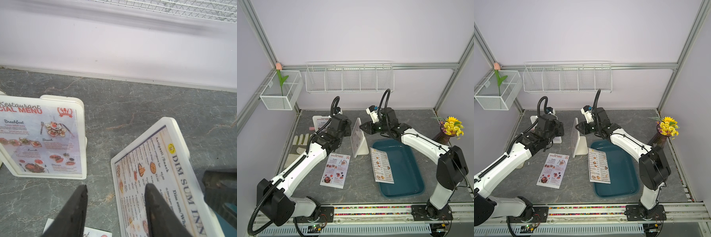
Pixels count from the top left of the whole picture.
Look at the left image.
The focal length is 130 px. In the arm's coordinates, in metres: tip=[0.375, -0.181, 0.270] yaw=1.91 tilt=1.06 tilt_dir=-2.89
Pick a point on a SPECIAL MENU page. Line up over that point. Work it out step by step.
SPECIAL MENU page: at (28, 140)
Spot straight below the gripper: (97, 204)
Gap right in the picture ≈ -0.129 m
Gap up in the picture ≈ 0.086 m
Picture right, in the arm's axes = (cos(yaw), sin(yaw)) = (cos(1.91), sin(1.91)) = (-0.333, 0.943)
Picture up, in the arm's axes = (-sin(yaw), cos(yaw)) = (-0.943, -0.333)
Move = gap right · picture right + gap up · picture up = -0.129 · (-0.333, 0.943) + 0.086 · (-0.943, -0.333) = (-0.038, -0.150) m
New position = tip + move = (0.375, -0.181) + (-0.038, -0.150) = (0.337, -0.331) m
Distance to move = √((-0.038)² + (-0.150)²) = 0.155 m
Lined up to begin with (within 0.02 m)? 0.155 ≥ 0.02, so no
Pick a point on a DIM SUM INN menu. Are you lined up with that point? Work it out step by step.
DIM SUM INN menu: at (158, 163)
Spot straight below the gripper: (97, 204)
Gap right in the picture ≈ 0.071 m
Gap up in the picture ≈ 0.039 m
Picture right, in the arm's axes = (cos(yaw), sin(yaw)) = (cos(1.91), sin(1.91)) = (-0.333, 0.943)
Picture up, in the arm's axes = (-sin(yaw), cos(yaw)) = (-0.943, -0.333)
Move = gap right · picture right + gap up · picture up = 0.071 · (-0.333, 0.943) + 0.039 · (-0.943, -0.333) = (-0.060, 0.054) m
New position = tip + move = (0.375, -0.181) + (-0.060, 0.054) = (0.315, -0.127) m
Distance to move = √((-0.060)² + 0.054²) = 0.081 m
Lined up (within 0.02 m)? 0.081 ≥ 0.02, so no
